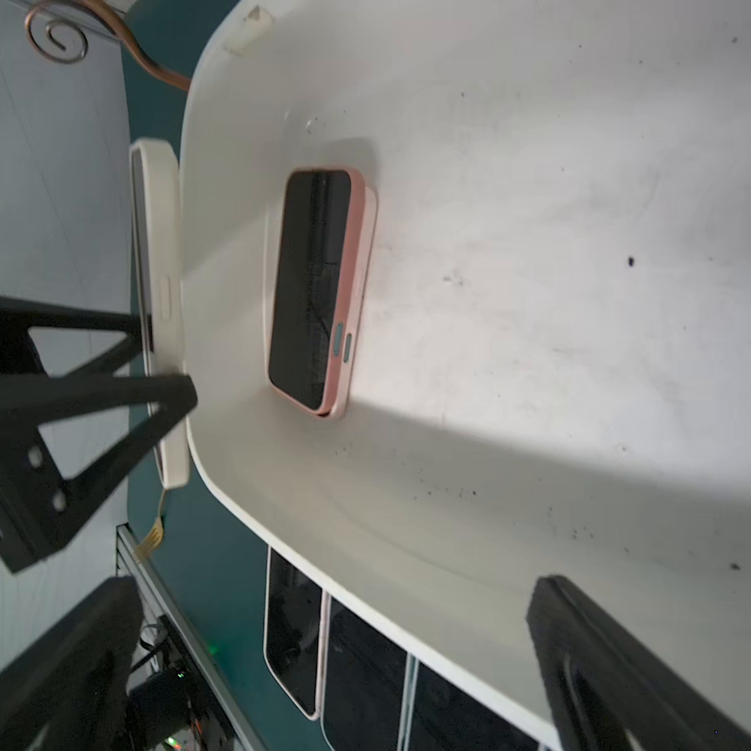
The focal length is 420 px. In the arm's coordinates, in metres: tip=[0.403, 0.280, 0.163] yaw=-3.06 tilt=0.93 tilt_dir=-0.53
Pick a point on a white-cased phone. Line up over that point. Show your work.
White-cased phone: pixel (161, 260)
Going straight down, the gripper lands at: (560, 490)
Offset right in the picture ≈ -0.118 m
Offset up in the picture ≈ 0.097 m
Picture right, in the arm's axes = (cos(yaw), sin(yaw)) = (cos(-3.06), sin(-3.06)) = (-0.997, -0.082)
Picture up, in the arm's axes = (-sin(yaw), cos(yaw)) = (0.082, -0.997)
Move = offset right × picture right + offset up × picture up = -0.118 × (-0.997, -0.082) + 0.097 × (0.082, -0.997) = (0.126, -0.087) m
New position = tip + move = (0.403, 0.280) + (0.126, -0.087) = (0.529, 0.193) m
Length of the move = √(0.126² + (-0.087)²) = 0.153 m
Lined up before moving (within 0.02 m)? 0.153 ≥ 0.02, so no
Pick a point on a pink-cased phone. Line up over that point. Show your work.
Pink-cased phone: pixel (321, 292)
Going straight down, the gripper lands at: (560, 490)
Offset right in the picture ≈ -0.132 m
Offset up in the picture ≈ 0.099 m
Picture right, in the arm's axes = (cos(yaw), sin(yaw)) = (cos(-3.06), sin(-3.06)) = (-0.997, -0.082)
Picture up, in the arm's axes = (-sin(yaw), cos(yaw)) = (0.082, -0.997)
Move = offset right × picture right + offset up × picture up = -0.132 × (-0.997, -0.082) + 0.099 × (0.082, -0.997) = (0.140, -0.088) m
New position = tip + move = (0.403, 0.280) + (0.140, -0.088) = (0.543, 0.192) m
Length of the move = √(0.140² + (-0.088)²) = 0.165 m
Lined up before moving (within 0.02 m)? 0.165 ≥ 0.02, so no
